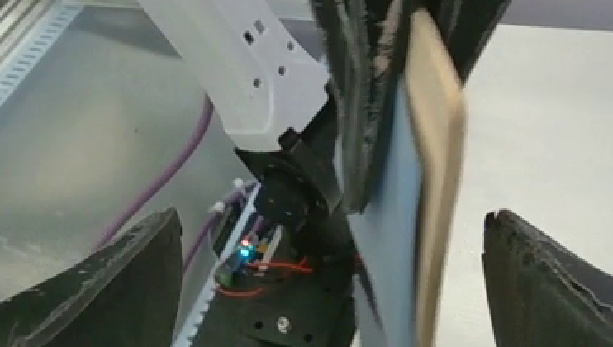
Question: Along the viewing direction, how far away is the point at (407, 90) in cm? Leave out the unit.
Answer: 14.6

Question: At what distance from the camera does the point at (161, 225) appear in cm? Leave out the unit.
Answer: 13.4

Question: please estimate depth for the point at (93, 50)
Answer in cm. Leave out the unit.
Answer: 81.2

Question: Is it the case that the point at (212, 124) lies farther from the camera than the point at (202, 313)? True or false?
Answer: True.

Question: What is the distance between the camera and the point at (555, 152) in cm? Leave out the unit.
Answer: 57.4

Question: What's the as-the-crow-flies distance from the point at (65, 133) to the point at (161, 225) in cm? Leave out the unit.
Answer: 63.6

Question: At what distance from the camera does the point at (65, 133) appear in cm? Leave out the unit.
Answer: 73.1

